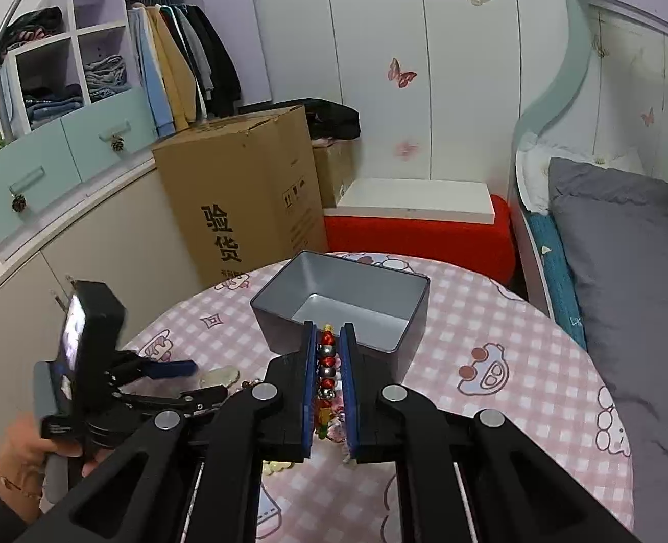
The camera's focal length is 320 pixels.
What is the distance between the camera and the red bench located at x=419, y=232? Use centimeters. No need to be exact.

116 cm

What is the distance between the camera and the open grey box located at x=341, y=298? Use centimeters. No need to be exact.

36 cm

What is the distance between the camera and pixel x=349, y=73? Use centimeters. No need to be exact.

117 cm

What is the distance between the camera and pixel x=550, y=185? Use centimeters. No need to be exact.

93 cm

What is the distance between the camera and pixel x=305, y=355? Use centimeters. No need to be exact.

10 cm

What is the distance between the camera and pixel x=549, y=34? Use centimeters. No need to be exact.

76 cm

